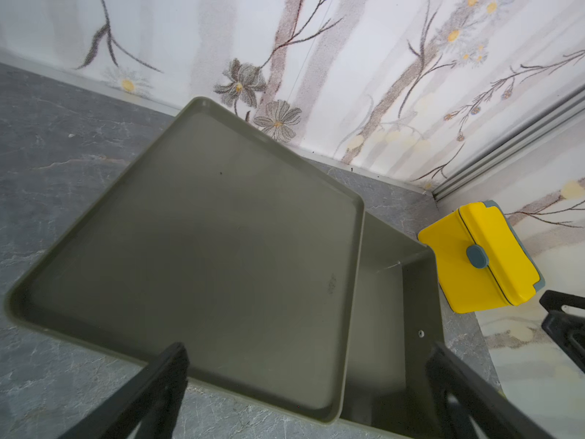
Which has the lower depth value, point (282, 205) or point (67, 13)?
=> Point (282, 205).
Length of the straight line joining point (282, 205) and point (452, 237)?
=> 19.8 inches.
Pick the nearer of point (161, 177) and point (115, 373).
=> Point (161, 177).
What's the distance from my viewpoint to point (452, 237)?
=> 21.6 inches.
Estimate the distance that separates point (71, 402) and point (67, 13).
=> 18.7 inches.
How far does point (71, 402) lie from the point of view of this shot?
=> 10.4 inches.
